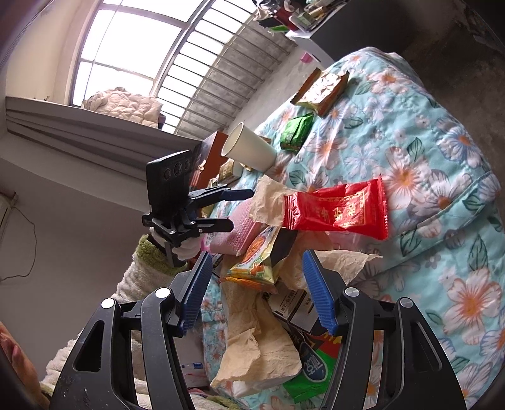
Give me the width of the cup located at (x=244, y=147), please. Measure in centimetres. 5.5
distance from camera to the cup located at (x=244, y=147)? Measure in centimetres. 30.7
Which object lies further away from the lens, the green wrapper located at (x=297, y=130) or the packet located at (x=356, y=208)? green wrapper
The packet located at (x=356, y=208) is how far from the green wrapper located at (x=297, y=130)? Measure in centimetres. 17.8
